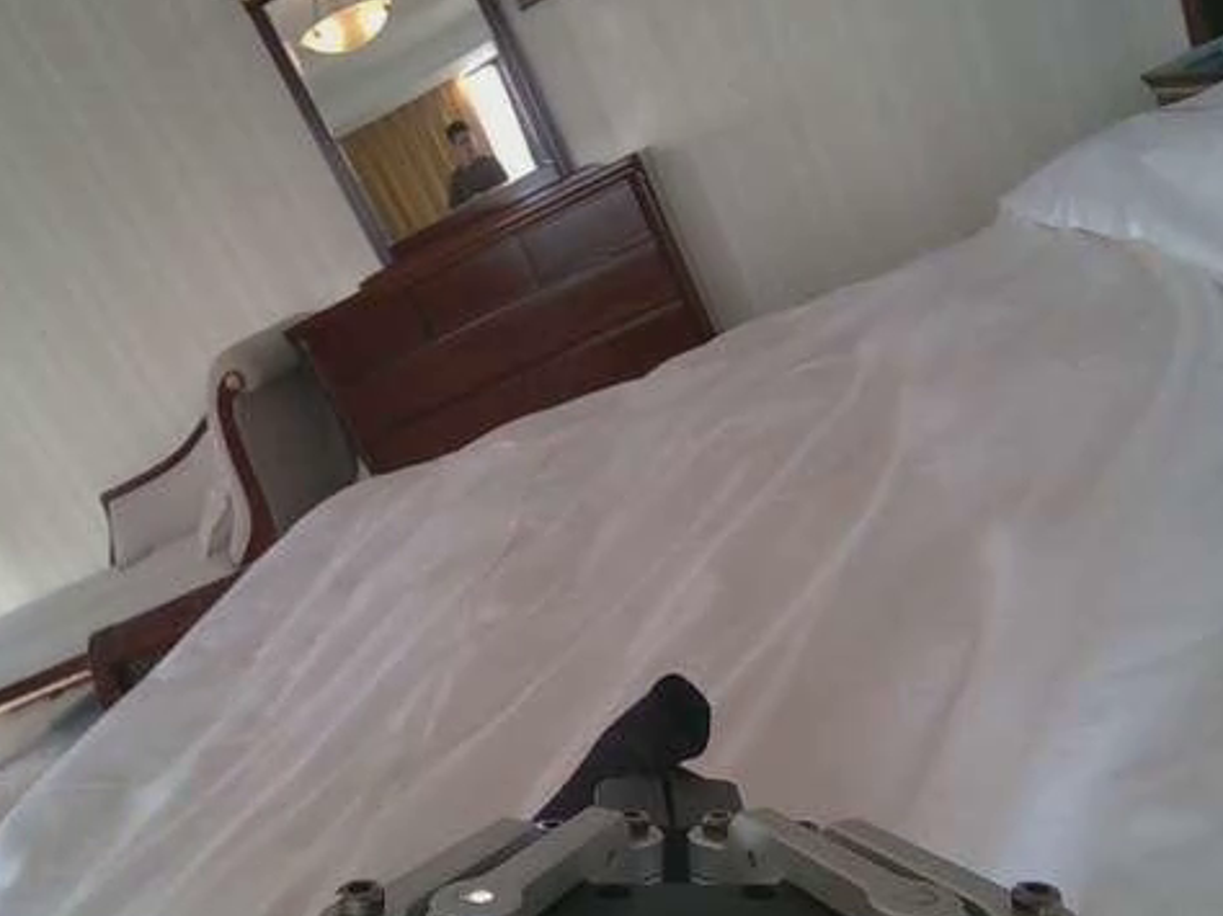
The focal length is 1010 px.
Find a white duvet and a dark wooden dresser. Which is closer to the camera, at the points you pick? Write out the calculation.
White duvet: at (1041, 550), depth ≈ 54.7 cm
Dark wooden dresser: at (548, 298), depth ≈ 291.9 cm
Compare the depths: 54.7 < 291.9
Closer to the camera: white duvet
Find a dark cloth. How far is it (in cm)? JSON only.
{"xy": [483, 171], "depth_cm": 322.6}
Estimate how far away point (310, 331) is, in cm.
301.8
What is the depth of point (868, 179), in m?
3.167
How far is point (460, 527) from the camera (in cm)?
110.9
